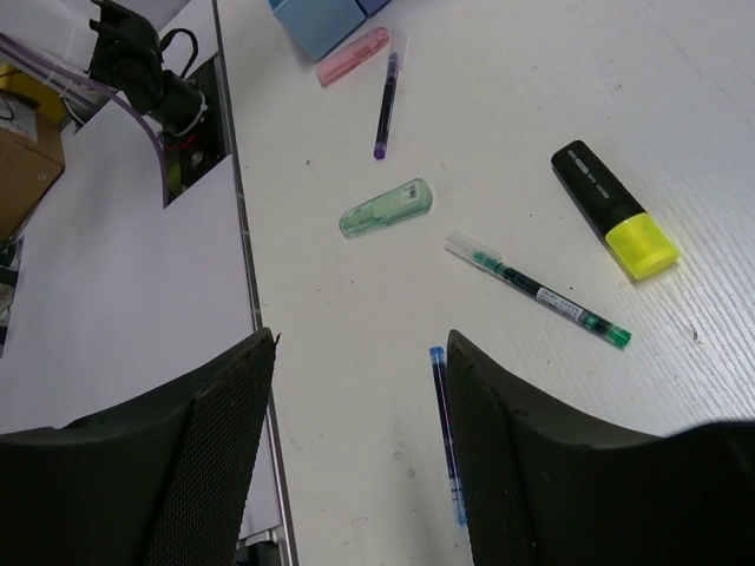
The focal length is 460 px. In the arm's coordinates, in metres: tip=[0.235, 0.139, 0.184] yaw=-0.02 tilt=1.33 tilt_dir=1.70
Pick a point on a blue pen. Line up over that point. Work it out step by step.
Blue pen: at (437, 353)
Where the gripper would land: (508, 411)
Offset right in the image ≈ -0.045 m
Offset up in the image ≈ 0.042 m
Image right, in the arm's axes = (cos(yaw), sin(yaw)) = (cos(-0.02), sin(-0.02)) = (1.000, -0.020)
Image up, in the arm's axes = (-sin(yaw), cos(yaw)) = (0.020, 1.000)
Move = offset right * image right + offset up * image up = -0.045 * (1.000, -0.020) + 0.042 * (0.020, 1.000) = (-0.044, 0.043) m
Target = tip + move = (0.235, 0.139) + (-0.044, 0.043) = (0.191, 0.182) m
Distance to move = sqrt((-0.044)^2 + 0.043^2) = 0.062 m
Already lined up (within 0.02 m)? 0.062 >= 0.02, so no
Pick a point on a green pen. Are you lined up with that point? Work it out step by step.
Green pen: at (460, 244)
Where the gripper would land: (508, 411)
Offset right in the image ≈ -0.021 m
Offset up in the image ≈ 0.120 m
Image right, in the arm's axes = (cos(yaw), sin(yaw)) = (cos(-0.02), sin(-0.02)) = (1.000, -0.020)
Image up, in the arm's axes = (-sin(yaw), cos(yaw)) = (0.020, 1.000)
Move = offset right * image right + offset up * image up = -0.021 * (1.000, -0.020) + 0.120 * (0.020, 1.000) = (-0.019, 0.120) m
Target = tip + move = (0.235, 0.139) + (-0.019, 0.120) = (0.216, 0.259) m
Distance to move = sqrt((-0.019)^2 + 0.120^2) = 0.121 m
Lined up (within 0.02 m)? 0.121 >= 0.02, so no
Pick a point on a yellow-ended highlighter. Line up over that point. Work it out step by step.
Yellow-ended highlighter: at (635, 241)
Where the gripper would land: (508, 411)
Offset right in the image ≈ 0.088 m
Offset up in the image ≈ 0.089 m
Image right, in the arm's axes = (cos(yaw), sin(yaw)) = (cos(-0.02), sin(-0.02)) = (1.000, -0.020)
Image up, in the arm's axes = (-sin(yaw), cos(yaw)) = (0.020, 1.000)
Move = offset right * image right + offset up * image up = 0.088 * (1.000, -0.020) + 0.089 * (0.020, 1.000) = (0.090, 0.087) m
Target = tip + move = (0.235, 0.139) + (0.090, 0.087) = (0.325, 0.226) m
Distance to move = sqrt(0.090^2 + 0.087^2) = 0.125 m
Already lined up (within 0.02 m)? 0.125 >= 0.02, so no
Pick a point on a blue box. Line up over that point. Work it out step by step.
Blue box: at (319, 24)
Where the gripper would land: (508, 411)
Offset right in the image ≈ -0.146 m
Offset up in the image ≈ 0.398 m
Image right, in the arm's axes = (cos(yaw), sin(yaw)) = (cos(-0.02), sin(-0.02)) = (1.000, -0.020)
Image up, in the arm's axes = (-sin(yaw), cos(yaw)) = (0.020, 1.000)
Move = offset right * image right + offset up * image up = -0.146 * (1.000, -0.020) + 0.398 * (0.020, 1.000) = (-0.138, 0.401) m
Target = tip + move = (0.235, 0.139) + (-0.138, 0.401) = (0.097, 0.540) m
Distance to move = sqrt((-0.138)^2 + 0.401^2) = 0.424 m
Already lined up (within 0.02 m)? 0.424 >= 0.02, so no
